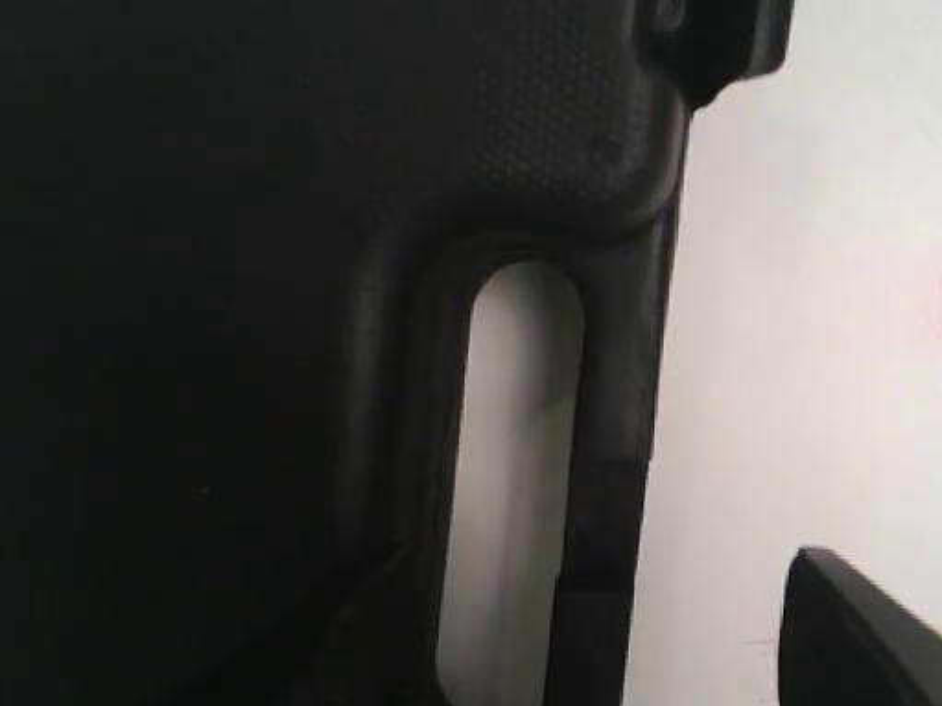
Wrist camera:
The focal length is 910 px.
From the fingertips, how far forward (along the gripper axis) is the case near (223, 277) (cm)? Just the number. 3.8
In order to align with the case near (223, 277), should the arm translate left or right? left
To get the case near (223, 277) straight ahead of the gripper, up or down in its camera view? up
